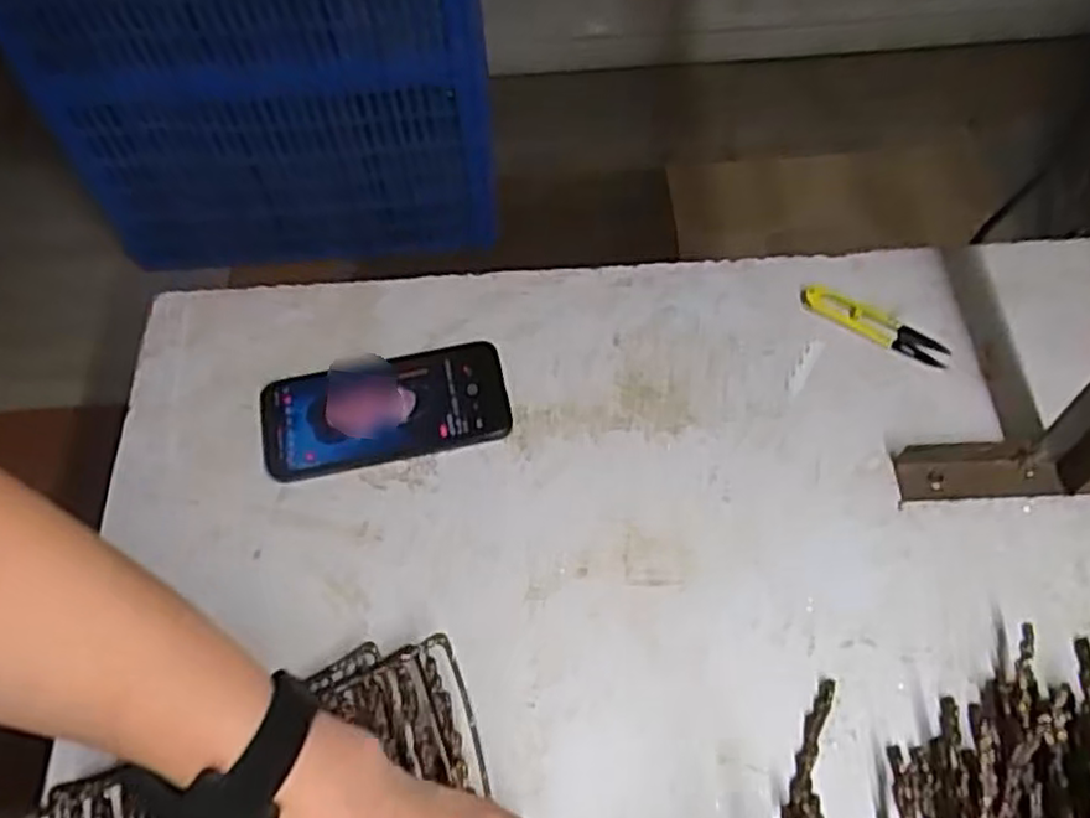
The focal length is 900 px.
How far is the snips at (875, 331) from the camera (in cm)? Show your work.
Opposite edges: (801, 289), (947, 358)
Real size across the view ≈ 11.6 cm
Apparent size = sqrt((947 - 801)^2 + (358 - 289)^2) = 161 px
Depth = focal length * real size / apparent size = 900 * 11.6 / 161 = 64.8 cm
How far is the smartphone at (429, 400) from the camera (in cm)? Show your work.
Opposite edges: (261, 437), (506, 388)
Real size across the view ≈ 17.4 cm
Apparent size = sqrt((506 - 261)^2 + (437 - 388)^2) = 250 px
Depth = focal length * real size / apparent size = 900 * 17.4 / 250 = 62.6 cm
